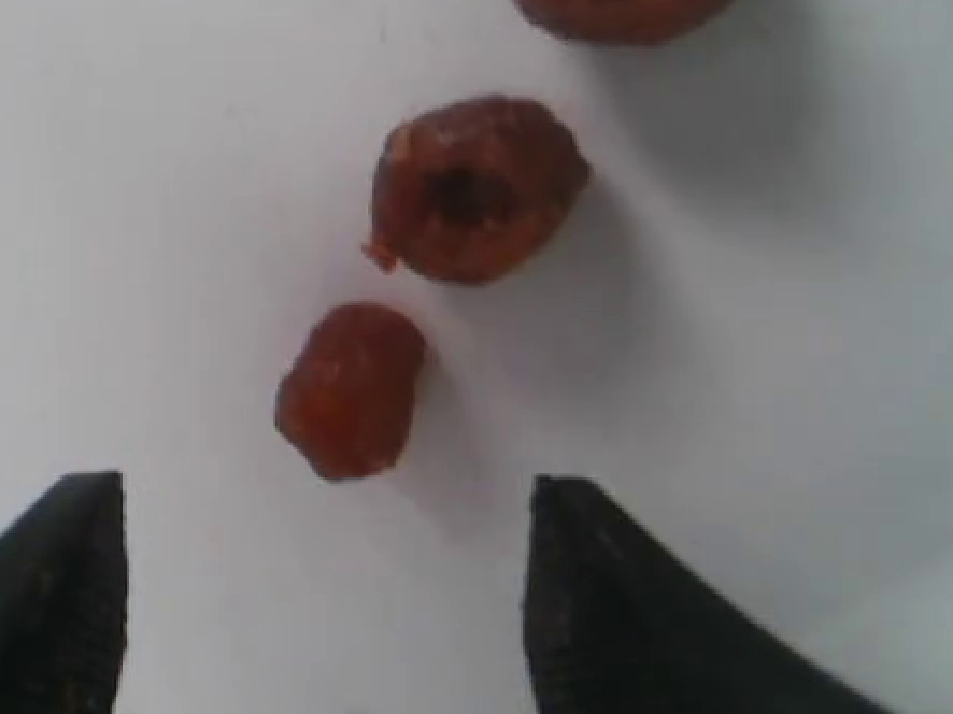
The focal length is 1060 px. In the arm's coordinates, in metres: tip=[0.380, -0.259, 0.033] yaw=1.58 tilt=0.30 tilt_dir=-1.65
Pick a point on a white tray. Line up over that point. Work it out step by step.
White tray: at (13, 145)
Spot straight below the gripper: (404, 424)
Error right in the image ≈ -0.068 m
Error up in the image ≈ 0.033 m
Image right, in the arm's axes = (cos(yaw), sin(yaw)) = (cos(1.58), sin(1.58)) = (-0.009, 1.000)
Image up, in the arm's axes = (-sin(yaw), cos(yaw)) = (-1.000, -0.009)
Move = error right · image right + error up · image up = -0.068 · (-0.009, 1.000) + 0.033 · (-1.000, -0.009) = (-0.032, -0.068) m
Goal = tip + move = (0.380, -0.259) + (-0.032, -0.068) = (0.348, -0.327) m
Distance to move = √((-0.032)² + (-0.068)²) = 0.075 m
Lined up to begin with (within 0.02 m)? 0.075 ≥ 0.02, so no
